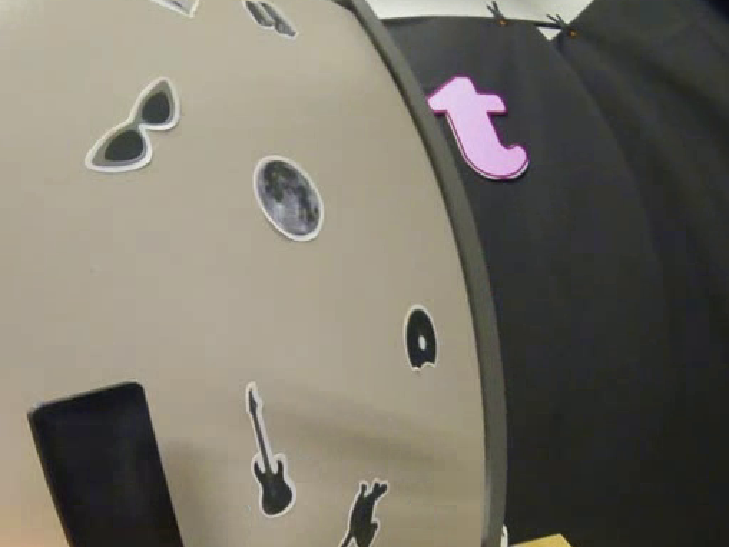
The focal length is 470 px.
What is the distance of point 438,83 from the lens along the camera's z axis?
1.00 m

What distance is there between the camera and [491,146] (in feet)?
3.23

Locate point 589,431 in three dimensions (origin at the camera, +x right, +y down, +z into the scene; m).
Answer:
(0.519, 0.335, 0.892)

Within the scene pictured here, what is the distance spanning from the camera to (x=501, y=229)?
95.5 centimetres

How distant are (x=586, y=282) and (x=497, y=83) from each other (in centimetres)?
53.7

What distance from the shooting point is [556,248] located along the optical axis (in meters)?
0.95

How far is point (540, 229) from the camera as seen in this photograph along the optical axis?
95.9cm

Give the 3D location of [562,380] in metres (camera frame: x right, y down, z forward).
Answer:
(0.431, 0.218, 0.910)

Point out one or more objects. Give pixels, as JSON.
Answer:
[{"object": "handle", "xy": [126, 514]}, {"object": "shoe cabinet door", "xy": [68, 269]}]

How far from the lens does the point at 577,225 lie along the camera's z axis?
0.96 metres

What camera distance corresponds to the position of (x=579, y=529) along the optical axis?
33.60 inches

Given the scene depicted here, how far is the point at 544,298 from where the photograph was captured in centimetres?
93.7
